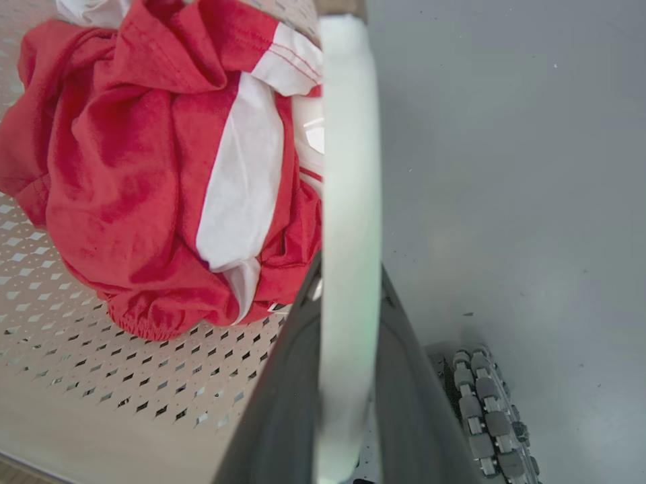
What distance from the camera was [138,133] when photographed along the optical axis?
205 millimetres

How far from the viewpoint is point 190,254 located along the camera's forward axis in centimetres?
22.2

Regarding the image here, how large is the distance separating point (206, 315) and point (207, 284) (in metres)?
0.03

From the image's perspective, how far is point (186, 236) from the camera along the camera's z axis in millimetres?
216

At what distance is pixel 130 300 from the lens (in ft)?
0.79

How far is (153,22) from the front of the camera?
18.7 centimetres

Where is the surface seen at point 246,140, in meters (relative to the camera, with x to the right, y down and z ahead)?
(-0.046, -0.061, 0.200)

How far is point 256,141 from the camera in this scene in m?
0.20

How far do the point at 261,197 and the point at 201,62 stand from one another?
85 mm

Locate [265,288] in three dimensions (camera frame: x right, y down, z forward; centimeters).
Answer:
(-4.1, 3.2, 23.9)

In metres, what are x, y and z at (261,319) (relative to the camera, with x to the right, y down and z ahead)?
(-0.047, 0.058, 0.255)

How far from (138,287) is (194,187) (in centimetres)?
7.4

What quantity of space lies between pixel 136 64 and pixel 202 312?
16.1 centimetres

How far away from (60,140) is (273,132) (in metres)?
0.14

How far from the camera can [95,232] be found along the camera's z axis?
21.5cm

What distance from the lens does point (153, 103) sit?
207 mm

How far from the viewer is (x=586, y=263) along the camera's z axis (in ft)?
0.82

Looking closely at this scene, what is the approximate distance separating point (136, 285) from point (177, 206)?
0.06m
